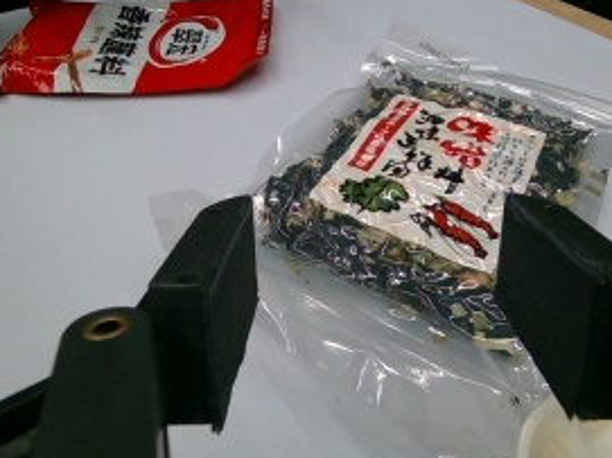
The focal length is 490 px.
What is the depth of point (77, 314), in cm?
23.0
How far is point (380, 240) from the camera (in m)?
0.239
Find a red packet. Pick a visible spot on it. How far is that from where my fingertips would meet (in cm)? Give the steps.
Where the fingertips would meet: pixel (374, 225), depth: about 11.2 cm
Red packet: pixel (95, 48), depth: about 39.2 cm
Ahead = object depth - fingertip depth = 39.2 - 11.2 = 28.0 cm
Right of the fingertips: about -20.1 cm
Down from the fingertips: about -12.5 cm
Total distance = sqrt(ahead^2 + right^2 + down^2) = sqrt(28.0^2 + (-20.1)^2 + (-12.5)^2) = 36.7 cm
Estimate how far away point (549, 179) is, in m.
0.271
